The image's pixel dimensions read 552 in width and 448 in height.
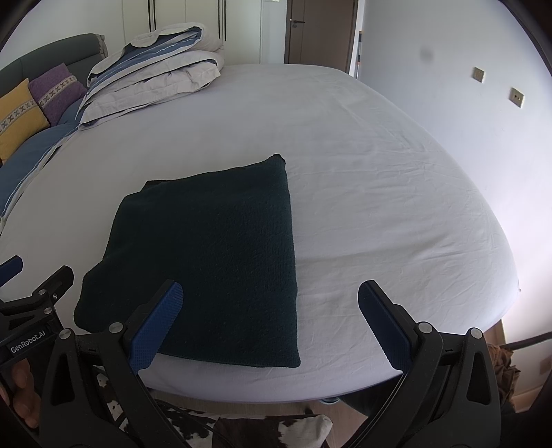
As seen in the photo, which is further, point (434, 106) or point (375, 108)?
point (434, 106)

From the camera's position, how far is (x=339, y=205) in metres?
0.422

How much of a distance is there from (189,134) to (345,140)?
1.508ft

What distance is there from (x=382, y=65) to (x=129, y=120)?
2.239 metres

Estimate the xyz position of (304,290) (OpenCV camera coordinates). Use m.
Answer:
(0.042, 0.097, 0.312)

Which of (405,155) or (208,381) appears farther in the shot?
(405,155)

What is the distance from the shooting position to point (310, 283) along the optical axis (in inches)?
12.60

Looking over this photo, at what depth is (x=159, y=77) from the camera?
651 mm

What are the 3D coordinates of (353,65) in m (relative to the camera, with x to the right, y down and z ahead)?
(1.019, -2.109, 2.146)

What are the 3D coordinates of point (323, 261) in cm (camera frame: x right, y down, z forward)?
(7.6, 5.8, 34.5)

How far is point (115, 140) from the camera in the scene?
547 mm

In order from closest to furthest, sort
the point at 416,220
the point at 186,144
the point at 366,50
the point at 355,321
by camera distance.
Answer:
the point at 355,321 < the point at 416,220 < the point at 186,144 < the point at 366,50

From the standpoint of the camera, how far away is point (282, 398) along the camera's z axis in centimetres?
21.5

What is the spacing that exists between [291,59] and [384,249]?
2840mm

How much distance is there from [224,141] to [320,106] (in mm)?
442

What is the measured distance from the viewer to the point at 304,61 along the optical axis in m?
2.189

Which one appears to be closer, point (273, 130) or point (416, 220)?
point (416, 220)

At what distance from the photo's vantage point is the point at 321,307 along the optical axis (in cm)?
29.8

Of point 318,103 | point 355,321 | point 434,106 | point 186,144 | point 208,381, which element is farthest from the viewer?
point 434,106

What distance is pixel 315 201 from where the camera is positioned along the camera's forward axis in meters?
0.423

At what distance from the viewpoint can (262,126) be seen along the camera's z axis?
0.594 meters

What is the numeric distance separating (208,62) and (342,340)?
1024 mm

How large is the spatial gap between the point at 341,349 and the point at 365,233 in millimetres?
216
